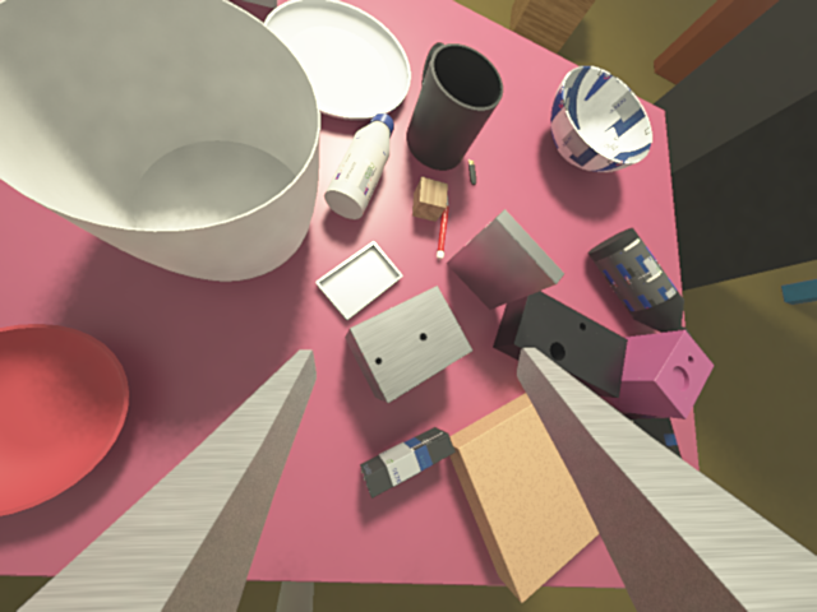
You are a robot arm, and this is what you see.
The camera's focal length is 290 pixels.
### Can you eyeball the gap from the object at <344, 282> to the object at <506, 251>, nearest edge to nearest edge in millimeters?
67

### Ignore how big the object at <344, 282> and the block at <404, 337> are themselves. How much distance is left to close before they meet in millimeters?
16

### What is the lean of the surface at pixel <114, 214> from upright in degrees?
10

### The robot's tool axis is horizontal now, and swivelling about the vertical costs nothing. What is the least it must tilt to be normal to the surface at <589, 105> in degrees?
41

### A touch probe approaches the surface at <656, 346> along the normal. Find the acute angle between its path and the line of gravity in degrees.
90

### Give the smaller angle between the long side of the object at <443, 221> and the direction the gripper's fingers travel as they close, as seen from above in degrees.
81

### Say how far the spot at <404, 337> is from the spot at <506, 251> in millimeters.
134

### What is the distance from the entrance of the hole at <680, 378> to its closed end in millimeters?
5

